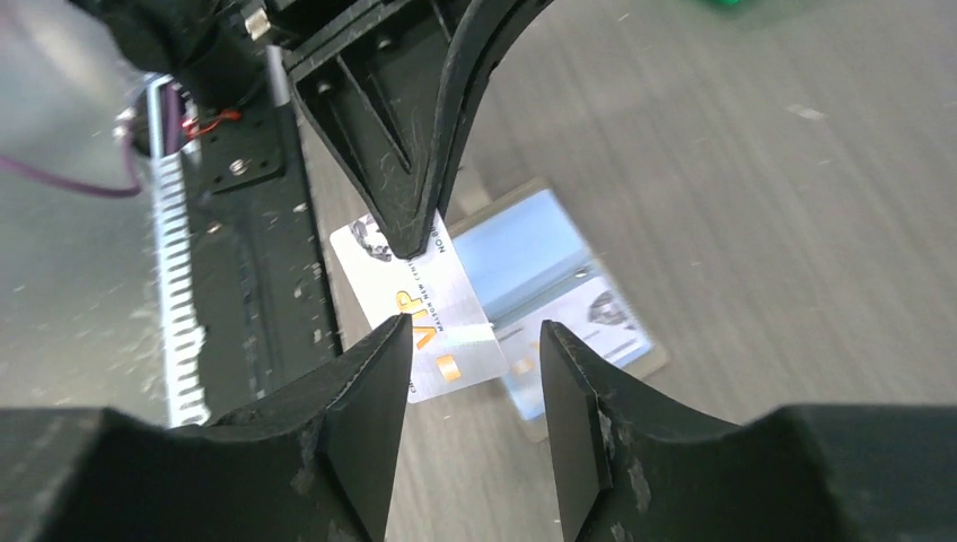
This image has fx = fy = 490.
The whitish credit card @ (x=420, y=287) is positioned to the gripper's left.
